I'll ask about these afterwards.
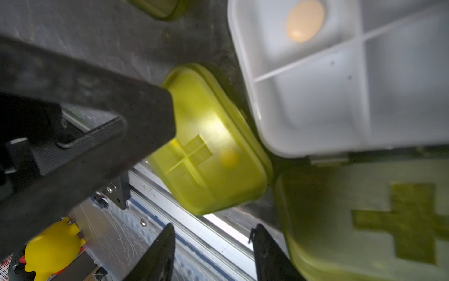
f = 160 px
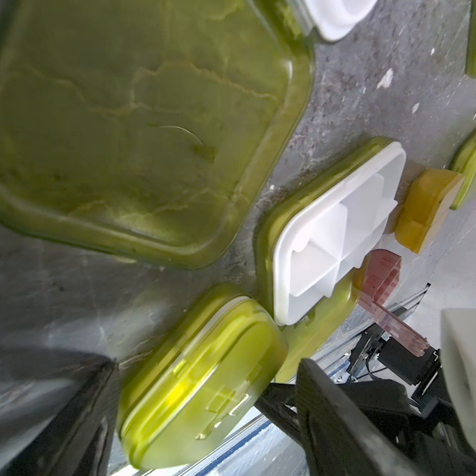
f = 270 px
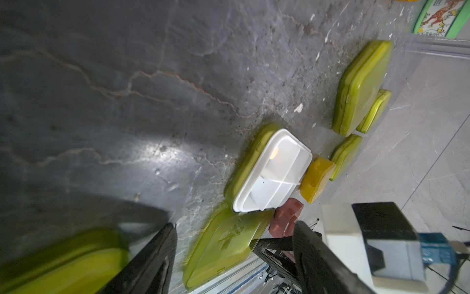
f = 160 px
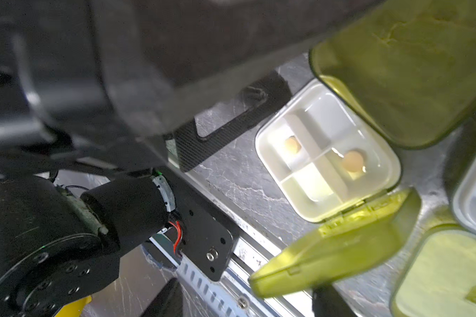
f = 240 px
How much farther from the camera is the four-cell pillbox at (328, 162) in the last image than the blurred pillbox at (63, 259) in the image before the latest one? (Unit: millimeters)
78 millimetres
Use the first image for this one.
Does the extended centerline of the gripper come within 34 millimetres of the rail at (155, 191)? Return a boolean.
False
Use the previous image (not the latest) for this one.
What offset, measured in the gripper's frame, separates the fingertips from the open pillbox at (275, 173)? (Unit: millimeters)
Right by 31 millimetres, up by 11 millimetres and forward by 38 millimetres
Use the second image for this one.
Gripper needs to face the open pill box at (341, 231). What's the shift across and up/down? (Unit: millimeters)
Right by 61 millimetres and up by 32 millimetres
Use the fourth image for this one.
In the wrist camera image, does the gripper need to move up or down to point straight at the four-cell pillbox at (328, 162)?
Up
